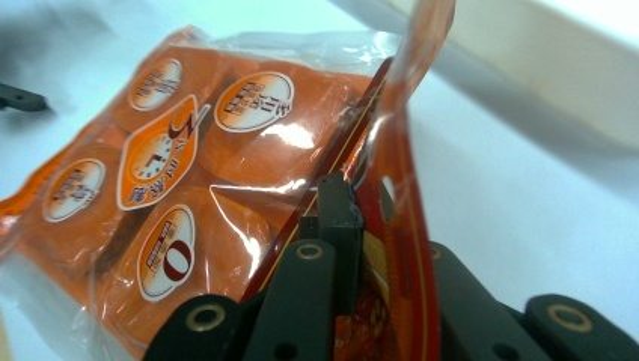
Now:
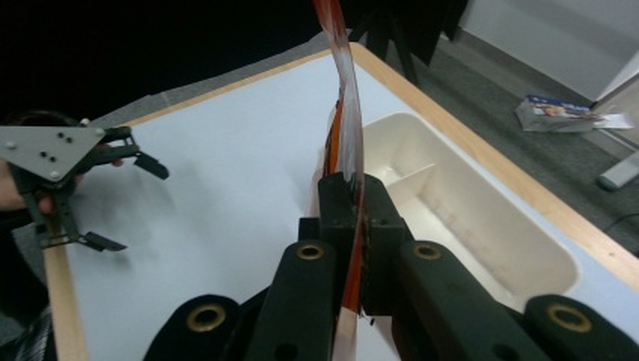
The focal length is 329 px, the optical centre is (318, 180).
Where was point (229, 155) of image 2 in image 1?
out of view
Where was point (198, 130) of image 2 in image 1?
out of view
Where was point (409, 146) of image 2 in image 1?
out of view
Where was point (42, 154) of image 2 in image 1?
out of view
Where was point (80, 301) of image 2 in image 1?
out of view
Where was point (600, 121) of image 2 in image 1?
out of view
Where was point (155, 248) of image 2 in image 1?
[83, 94]
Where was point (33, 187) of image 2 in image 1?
out of view
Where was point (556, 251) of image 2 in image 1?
out of view
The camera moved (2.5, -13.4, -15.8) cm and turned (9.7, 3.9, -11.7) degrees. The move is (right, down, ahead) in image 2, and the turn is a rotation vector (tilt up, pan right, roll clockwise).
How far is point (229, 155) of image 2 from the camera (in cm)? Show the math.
Same point in image 1: out of view, so can't triangulate
Estimated depth ~ 46.0 cm
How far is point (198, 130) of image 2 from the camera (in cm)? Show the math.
Same point in image 1: out of view, so can't triangulate
Estimated depth ~ 48.8 cm
